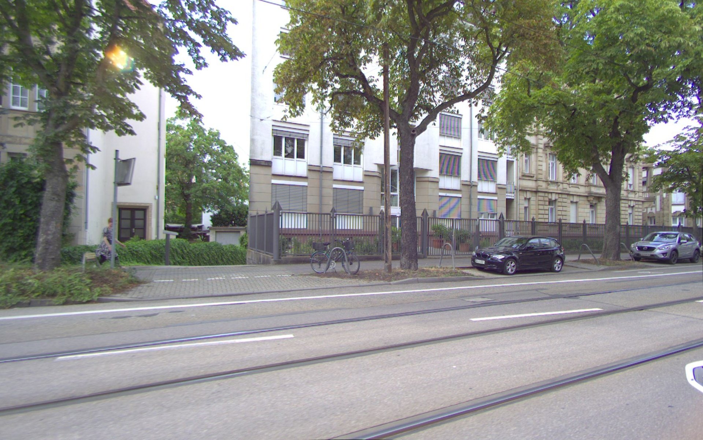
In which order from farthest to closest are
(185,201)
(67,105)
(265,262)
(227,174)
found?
1. (185,201)
2. (227,174)
3. (265,262)
4. (67,105)

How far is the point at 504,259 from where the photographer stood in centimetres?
1349

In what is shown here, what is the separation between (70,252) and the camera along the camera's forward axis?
1220cm

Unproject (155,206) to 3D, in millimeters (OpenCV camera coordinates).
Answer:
(-13867, -1091, 25096)

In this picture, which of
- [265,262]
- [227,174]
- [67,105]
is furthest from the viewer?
[227,174]

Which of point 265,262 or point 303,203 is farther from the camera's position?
point 303,203

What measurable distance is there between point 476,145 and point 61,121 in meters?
25.6

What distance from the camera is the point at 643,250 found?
63.4 feet

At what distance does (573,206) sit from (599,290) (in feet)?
93.9

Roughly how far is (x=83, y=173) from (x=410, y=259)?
15.5 metres

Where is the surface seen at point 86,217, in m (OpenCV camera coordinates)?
(-13.18, -0.23, 17.76)

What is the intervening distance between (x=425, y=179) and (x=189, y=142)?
22.9m

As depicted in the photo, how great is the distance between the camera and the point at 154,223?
82.3ft

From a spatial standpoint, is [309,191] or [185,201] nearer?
[309,191]

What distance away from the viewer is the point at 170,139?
32.9 metres

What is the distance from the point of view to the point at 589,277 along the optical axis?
11.3m

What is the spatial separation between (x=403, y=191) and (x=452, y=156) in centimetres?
1574

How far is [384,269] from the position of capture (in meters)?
11.8

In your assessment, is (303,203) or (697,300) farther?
(303,203)

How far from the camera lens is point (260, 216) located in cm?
1675

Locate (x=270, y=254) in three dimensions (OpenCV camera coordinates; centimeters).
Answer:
(-339, 125, 1461)

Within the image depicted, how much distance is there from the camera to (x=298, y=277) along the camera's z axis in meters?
10.7

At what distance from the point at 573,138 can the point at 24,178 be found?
21.4 metres
